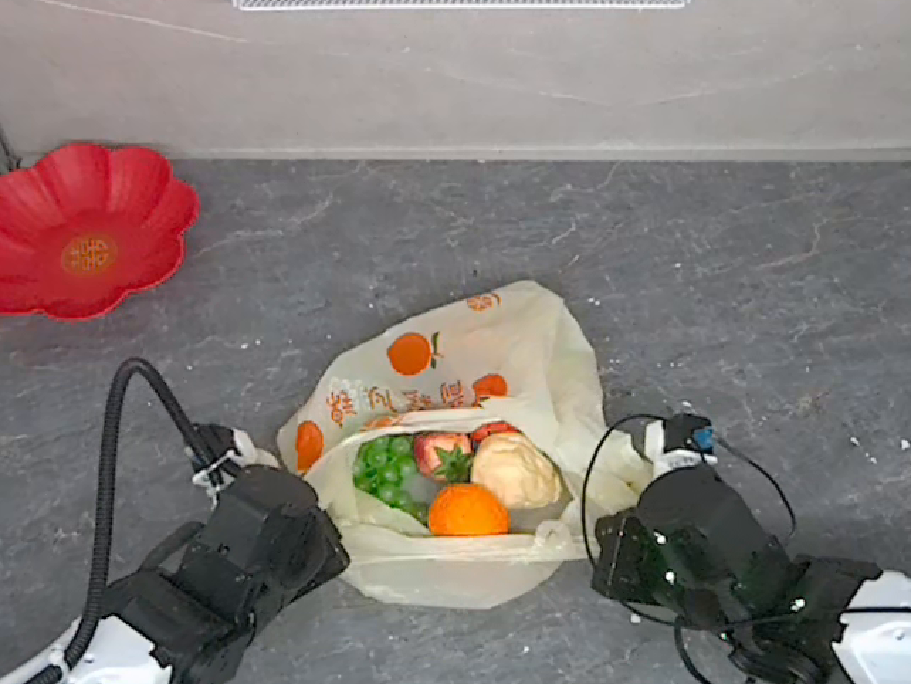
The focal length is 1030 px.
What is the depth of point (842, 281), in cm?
111.9
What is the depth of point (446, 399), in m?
0.94
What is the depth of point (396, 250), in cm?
114.7
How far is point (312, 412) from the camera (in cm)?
92.3
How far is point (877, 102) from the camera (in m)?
1.20
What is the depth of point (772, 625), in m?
0.65
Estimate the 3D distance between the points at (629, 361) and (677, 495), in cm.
37.1
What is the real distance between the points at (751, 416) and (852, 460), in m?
0.10
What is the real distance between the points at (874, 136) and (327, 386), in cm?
75.3
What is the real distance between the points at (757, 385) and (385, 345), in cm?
37.4
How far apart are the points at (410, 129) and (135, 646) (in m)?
0.77
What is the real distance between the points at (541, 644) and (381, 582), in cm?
14.5
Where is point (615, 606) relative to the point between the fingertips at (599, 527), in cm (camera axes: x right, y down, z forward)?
1.5, 7.2, 1.1
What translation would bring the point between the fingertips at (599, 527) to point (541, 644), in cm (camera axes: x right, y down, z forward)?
-5.1, 9.6, -1.3
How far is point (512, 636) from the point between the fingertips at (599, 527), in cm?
11.8
